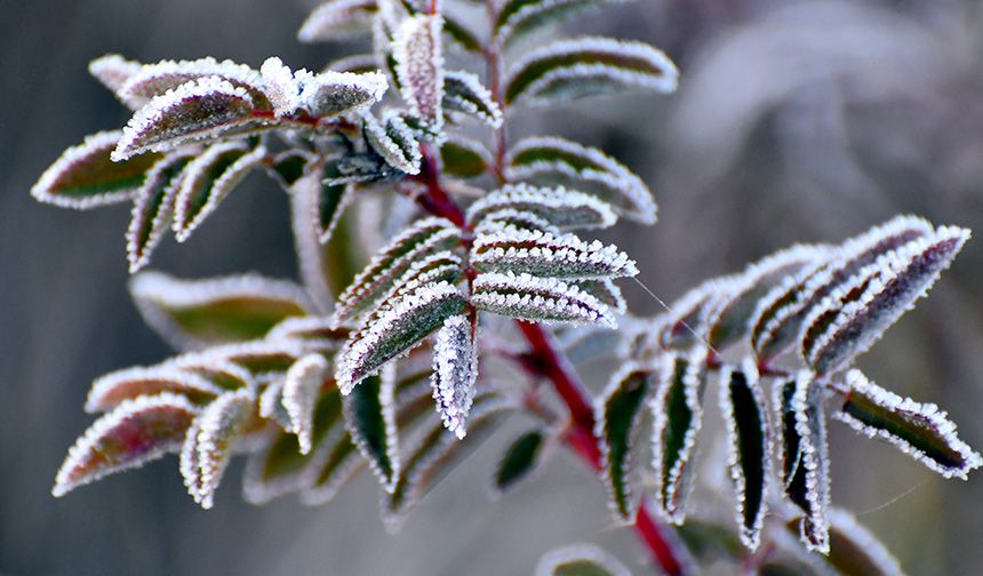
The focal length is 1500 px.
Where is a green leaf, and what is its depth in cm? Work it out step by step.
Location: (748, 447)
Opposite edges: (741, 367), (754, 548)
Span in pixels = sqrt((754 - 741)**2 + (548 - 367)**2) = 181 px
Real span ~ 2.2 cm
Depth = focal length * real span / span in pixels = 1500 * 2.2 / 181 = 18.2 cm
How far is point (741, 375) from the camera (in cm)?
19.0
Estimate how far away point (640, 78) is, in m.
0.205
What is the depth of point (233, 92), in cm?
16.8
